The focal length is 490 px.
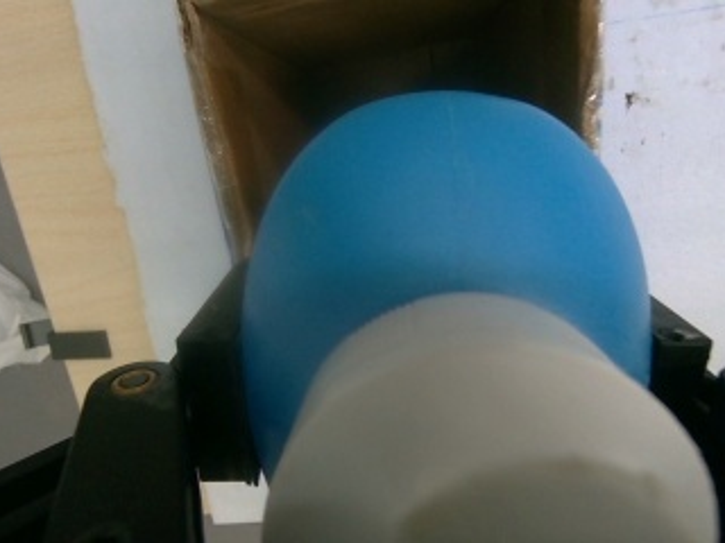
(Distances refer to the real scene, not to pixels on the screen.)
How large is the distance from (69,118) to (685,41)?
361mm

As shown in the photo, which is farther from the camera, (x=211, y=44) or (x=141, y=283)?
(x=141, y=283)

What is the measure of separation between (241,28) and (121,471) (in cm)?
12.4

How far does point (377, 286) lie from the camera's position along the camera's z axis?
0.079 metres

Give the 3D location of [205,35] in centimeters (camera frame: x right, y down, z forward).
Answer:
(-4.0, -6.0, 12.4)

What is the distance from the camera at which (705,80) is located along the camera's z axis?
260mm

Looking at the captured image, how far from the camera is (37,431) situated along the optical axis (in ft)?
3.819

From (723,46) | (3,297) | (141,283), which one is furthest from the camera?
(3,297)

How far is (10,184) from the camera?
0.331 m

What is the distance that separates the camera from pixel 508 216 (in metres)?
0.082

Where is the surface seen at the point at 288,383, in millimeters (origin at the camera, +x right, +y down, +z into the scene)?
(-13, 19, 84)

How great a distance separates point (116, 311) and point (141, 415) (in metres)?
0.304

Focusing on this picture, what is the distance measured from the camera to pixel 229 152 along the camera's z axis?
0.437 ft

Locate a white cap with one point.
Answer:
(492,437)

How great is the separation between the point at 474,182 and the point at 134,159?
27.8cm

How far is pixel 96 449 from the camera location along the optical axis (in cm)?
6.9

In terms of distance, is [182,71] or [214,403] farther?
[182,71]

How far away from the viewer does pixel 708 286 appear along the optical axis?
28.8 centimetres
